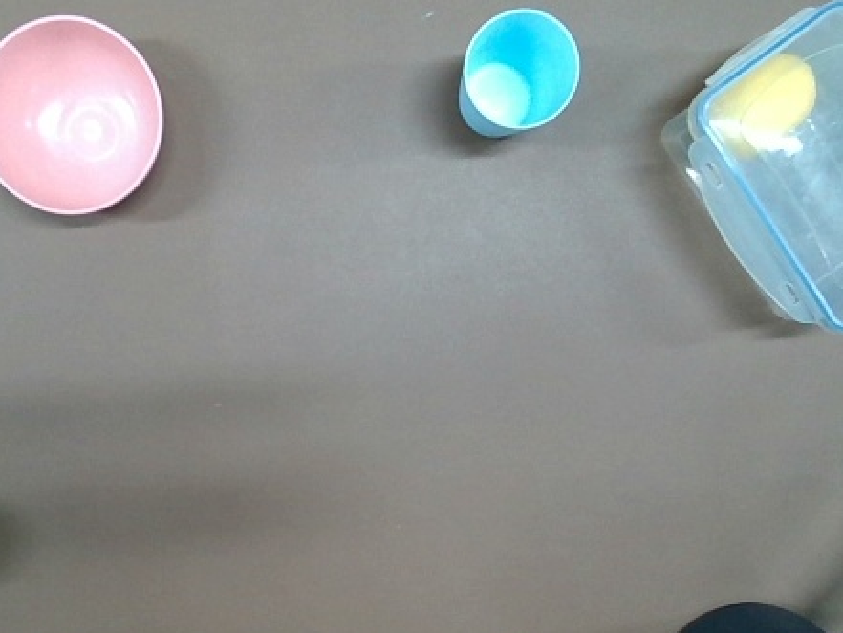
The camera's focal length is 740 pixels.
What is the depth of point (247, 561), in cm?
61.4
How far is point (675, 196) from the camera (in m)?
0.571
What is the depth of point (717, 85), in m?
0.502
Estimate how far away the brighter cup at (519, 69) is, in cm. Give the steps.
True size ≈ 8.6 cm
Endpoints: (519, 10), (519, 130)
Apparent size = 130 - 10 = 120 px
Distance from the camera = focal length · true size / apparent size = 740 · 8.6 / 120 = 53.0 cm
